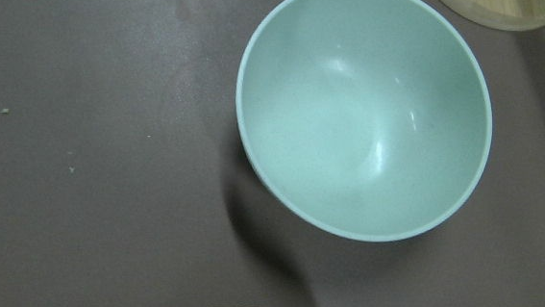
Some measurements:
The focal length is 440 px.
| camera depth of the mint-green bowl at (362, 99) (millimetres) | 279 |
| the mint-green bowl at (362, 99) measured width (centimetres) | 13.4 |
